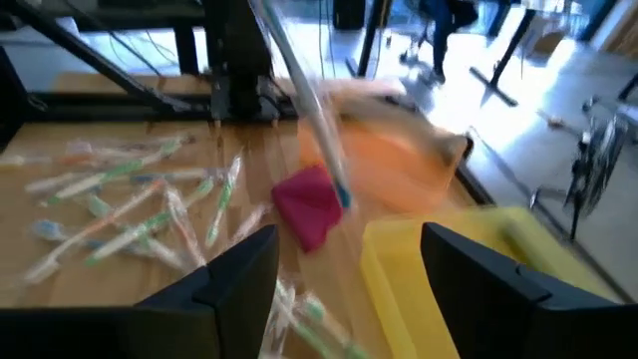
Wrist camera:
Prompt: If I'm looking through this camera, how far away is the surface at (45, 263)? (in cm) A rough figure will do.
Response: 35

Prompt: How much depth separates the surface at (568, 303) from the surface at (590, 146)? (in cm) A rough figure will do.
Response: 160

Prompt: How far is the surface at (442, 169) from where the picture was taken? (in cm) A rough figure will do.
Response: 59

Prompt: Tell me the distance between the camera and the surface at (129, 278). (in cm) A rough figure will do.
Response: 36

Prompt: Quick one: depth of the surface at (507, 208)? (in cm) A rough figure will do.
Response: 46

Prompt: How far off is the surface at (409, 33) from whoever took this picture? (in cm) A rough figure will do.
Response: 368

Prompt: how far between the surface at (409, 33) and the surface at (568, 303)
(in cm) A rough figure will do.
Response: 411

